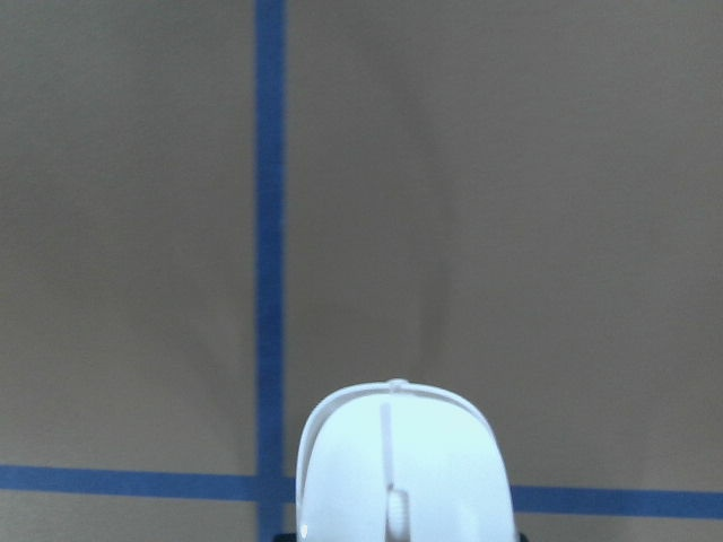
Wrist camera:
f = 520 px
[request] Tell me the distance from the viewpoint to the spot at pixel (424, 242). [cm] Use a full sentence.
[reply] From where the picture was taken, the spot at pixel (424, 242) is about 17.6 cm away.
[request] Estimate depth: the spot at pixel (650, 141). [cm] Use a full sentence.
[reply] The distance from the camera to the spot at pixel (650, 141) is 16.7 cm.
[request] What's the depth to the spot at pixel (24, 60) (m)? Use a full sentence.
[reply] The distance from the camera to the spot at pixel (24, 60) is 0.177 m.
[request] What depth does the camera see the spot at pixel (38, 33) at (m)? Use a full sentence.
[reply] The camera is separated from the spot at pixel (38, 33) by 0.176 m.
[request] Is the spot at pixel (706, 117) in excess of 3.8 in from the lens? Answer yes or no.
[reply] yes
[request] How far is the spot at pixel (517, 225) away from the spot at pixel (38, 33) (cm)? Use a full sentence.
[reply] The vector from the spot at pixel (517, 225) to the spot at pixel (38, 33) has a length of 17.3 cm.
